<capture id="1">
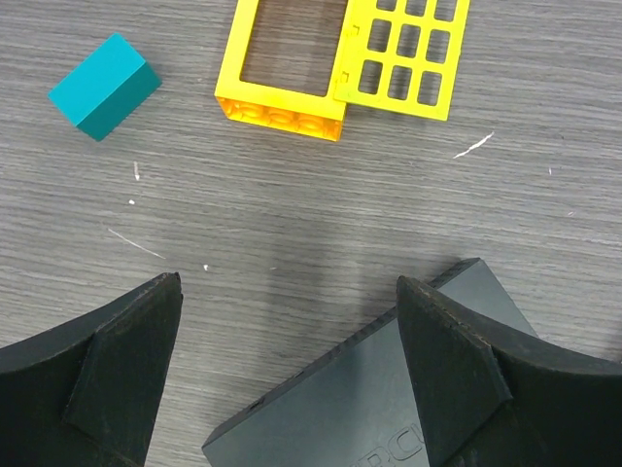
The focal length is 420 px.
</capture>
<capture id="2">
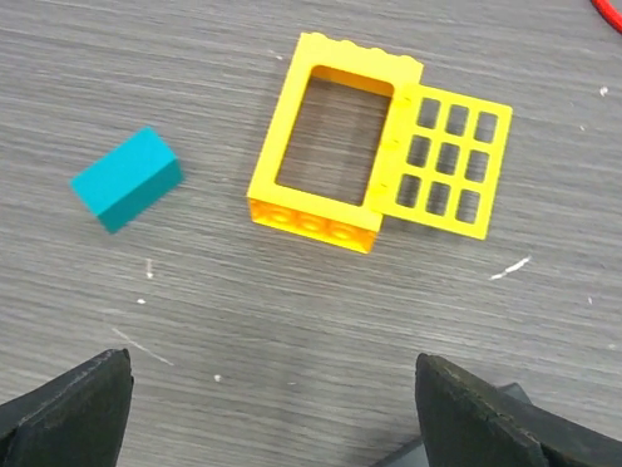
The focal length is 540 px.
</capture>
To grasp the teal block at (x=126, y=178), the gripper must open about 3 cm.
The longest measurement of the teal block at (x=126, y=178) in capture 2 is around 5 cm.
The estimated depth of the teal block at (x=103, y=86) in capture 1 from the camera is 21 cm.
